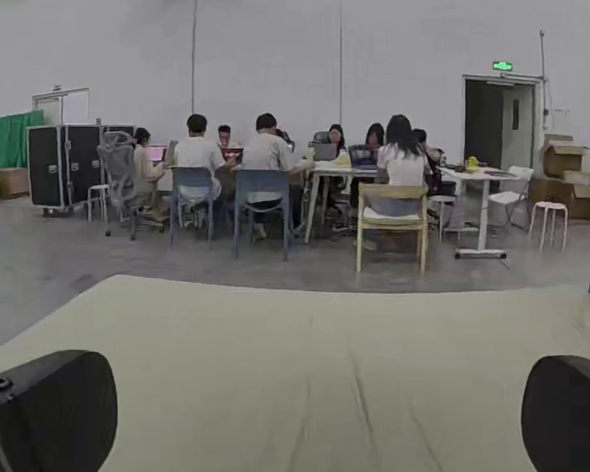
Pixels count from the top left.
| pixel x=163, y=25 distance from pixel x=445, y=127 (metres) | 5.38 |
| pixel x=445, y=127 camera depth (metres) | 5.52 |
| pixel x=450, y=27 z-depth (metres) | 5.02 |
| pixel x=511, y=297 camera distance (metres) | 1.20 |
| camera-nearest of pixel x=436, y=454 and pixel x=316, y=89 | pixel x=436, y=454 |
| camera-to-pixel x=163, y=25 distance (metres) | 5.60 |
